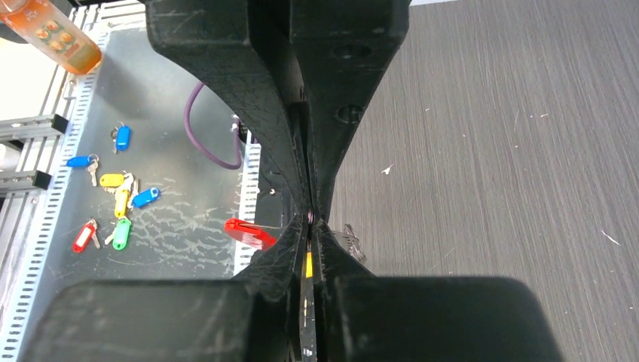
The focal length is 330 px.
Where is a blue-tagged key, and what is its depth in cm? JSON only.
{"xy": [149, 195], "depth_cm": 53.7}
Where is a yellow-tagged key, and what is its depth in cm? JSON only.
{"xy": [111, 180], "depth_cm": 56.1}
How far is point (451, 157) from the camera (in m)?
0.482
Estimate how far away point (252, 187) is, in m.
0.518
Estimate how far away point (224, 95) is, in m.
0.092
